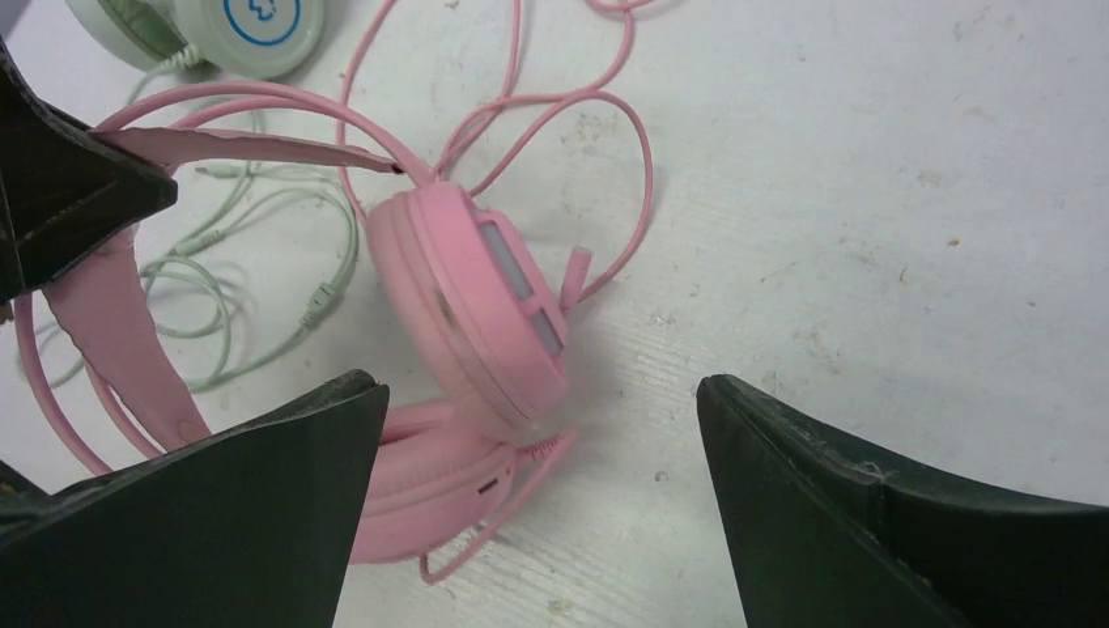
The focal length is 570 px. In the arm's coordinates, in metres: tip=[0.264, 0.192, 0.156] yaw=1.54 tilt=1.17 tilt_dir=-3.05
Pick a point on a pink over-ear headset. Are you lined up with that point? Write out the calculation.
Pink over-ear headset: at (479, 308)
Where the gripper would land if lowered straight down: (623, 428)
Offset right in the picture ≈ -0.030 m
Offset up in the picture ≈ 0.031 m
Picture right, in the arm's axes = (cos(yaw), sin(yaw)) = (cos(1.54), sin(1.54)) = (0.031, 1.000)
Picture up, in the arm's axes = (-sin(yaw), cos(yaw)) = (-1.000, 0.031)
Move = offset right · picture right + offset up · picture up = -0.030 · (0.031, 1.000) + 0.031 · (-1.000, 0.031) = (-0.032, -0.029) m
New position = tip + move = (0.264, 0.192) + (-0.032, -0.029) = (0.232, 0.163) m
Distance to move = √((-0.032)² + (-0.029)²) = 0.043 m
Lined up (within 0.02 m)? 0.043 ≥ 0.02, so no
